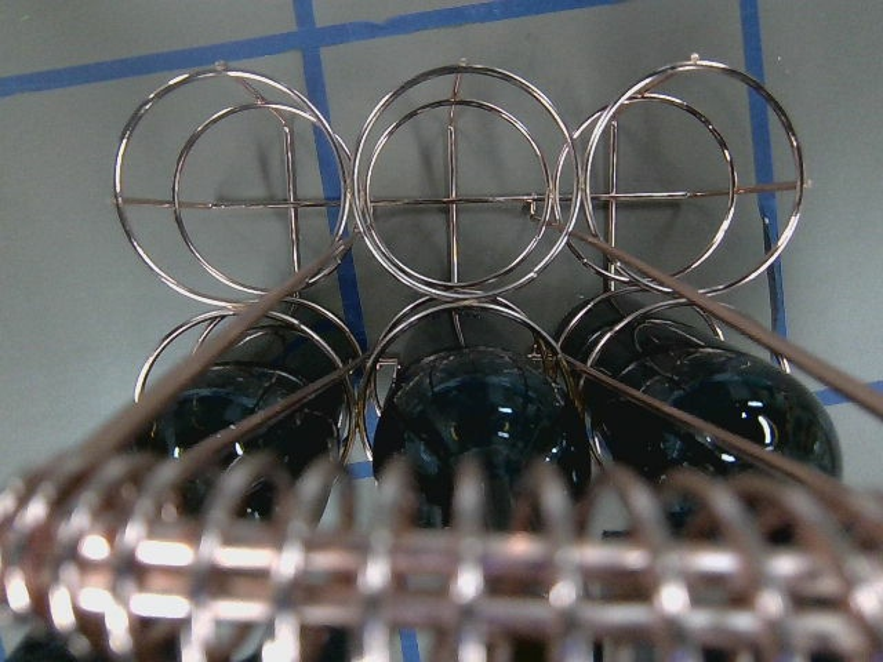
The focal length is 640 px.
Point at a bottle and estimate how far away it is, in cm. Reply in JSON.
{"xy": [464, 403], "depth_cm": 18.6}
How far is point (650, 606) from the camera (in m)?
0.107
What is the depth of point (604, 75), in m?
0.341
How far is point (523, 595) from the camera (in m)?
0.090
